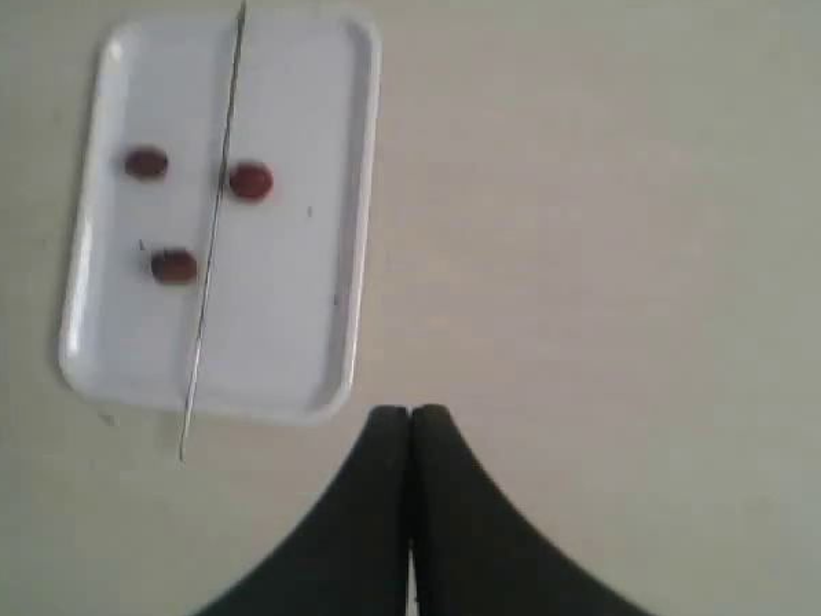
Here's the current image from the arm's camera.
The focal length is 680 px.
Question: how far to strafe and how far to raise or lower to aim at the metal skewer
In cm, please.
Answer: left: 10.2 cm, up: 7.4 cm

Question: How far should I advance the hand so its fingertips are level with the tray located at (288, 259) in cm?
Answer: 28.7 cm

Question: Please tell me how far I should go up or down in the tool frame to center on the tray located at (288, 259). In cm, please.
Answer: down: 6.5 cm

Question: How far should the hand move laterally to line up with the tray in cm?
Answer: left: 6.8 cm

